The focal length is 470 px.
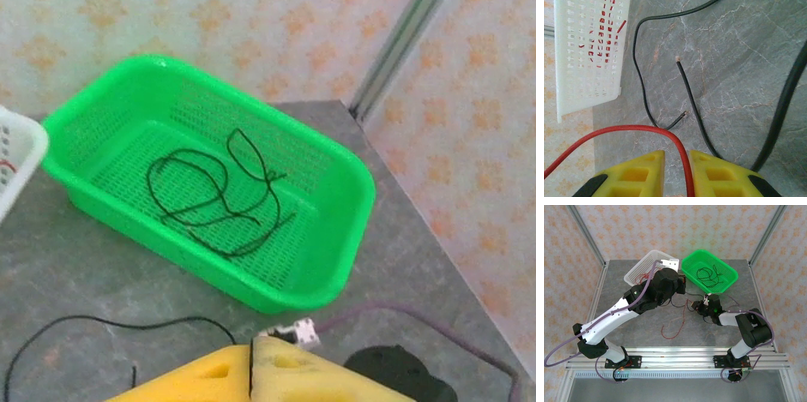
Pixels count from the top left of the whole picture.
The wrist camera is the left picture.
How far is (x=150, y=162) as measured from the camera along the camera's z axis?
64.2cm

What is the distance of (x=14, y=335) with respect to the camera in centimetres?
45.9

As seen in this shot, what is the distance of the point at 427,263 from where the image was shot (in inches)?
27.59

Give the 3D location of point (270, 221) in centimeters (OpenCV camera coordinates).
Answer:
(0.3, 2.8, 64.6)

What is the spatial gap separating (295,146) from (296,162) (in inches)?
1.03

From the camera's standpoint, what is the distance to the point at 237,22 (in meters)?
0.660

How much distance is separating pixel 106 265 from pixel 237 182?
0.221 metres

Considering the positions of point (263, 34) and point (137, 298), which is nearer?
point (137, 298)

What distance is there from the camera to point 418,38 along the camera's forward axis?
0.784 m

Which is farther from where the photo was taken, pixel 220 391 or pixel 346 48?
pixel 346 48

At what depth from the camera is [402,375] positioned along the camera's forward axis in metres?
0.310

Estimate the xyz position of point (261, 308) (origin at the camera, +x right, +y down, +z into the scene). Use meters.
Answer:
(-0.009, 0.124, 0.545)

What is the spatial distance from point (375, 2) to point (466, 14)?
13.6 cm

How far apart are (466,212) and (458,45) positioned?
26.4cm

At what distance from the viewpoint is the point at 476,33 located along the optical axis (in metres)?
0.701

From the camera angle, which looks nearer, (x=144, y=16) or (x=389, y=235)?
(x=144, y=16)

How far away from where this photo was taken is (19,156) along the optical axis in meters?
0.506
